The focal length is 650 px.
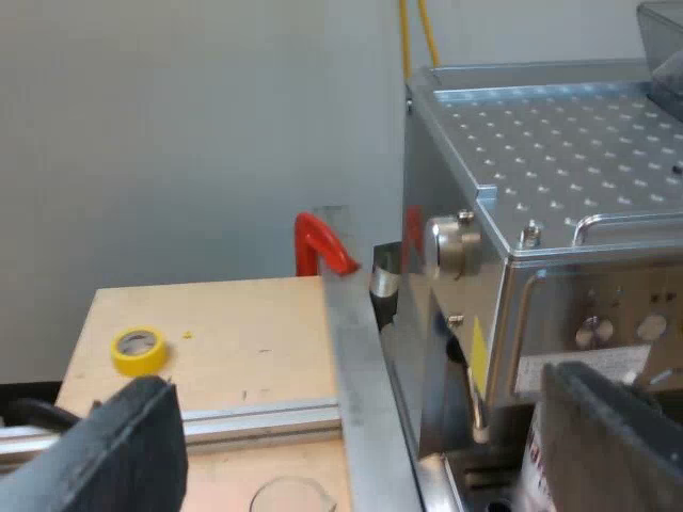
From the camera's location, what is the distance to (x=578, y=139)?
0.39m

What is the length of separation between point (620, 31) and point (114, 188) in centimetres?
81.2

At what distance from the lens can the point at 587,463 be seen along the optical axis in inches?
4.03

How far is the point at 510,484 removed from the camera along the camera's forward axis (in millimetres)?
507

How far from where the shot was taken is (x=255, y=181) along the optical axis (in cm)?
104.6

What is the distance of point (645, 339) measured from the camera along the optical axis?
33.1cm

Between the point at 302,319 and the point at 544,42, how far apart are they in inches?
22.63

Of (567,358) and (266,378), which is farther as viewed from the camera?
(266,378)

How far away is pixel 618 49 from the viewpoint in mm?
998

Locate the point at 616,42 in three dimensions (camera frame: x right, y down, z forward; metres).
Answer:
(0.404, -0.350, 0.991)

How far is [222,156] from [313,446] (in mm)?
557

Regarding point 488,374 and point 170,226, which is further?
point 170,226

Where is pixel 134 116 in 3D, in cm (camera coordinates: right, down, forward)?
(-31.8, -23.0, 96.3)

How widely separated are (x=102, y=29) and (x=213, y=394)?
0.54 meters

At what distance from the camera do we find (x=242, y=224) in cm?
108.6

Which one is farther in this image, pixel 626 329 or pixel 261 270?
pixel 261 270

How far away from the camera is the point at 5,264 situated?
107.9 centimetres

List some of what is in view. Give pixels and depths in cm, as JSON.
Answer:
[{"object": "espresso machine", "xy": [554, 191], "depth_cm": 33.6}]
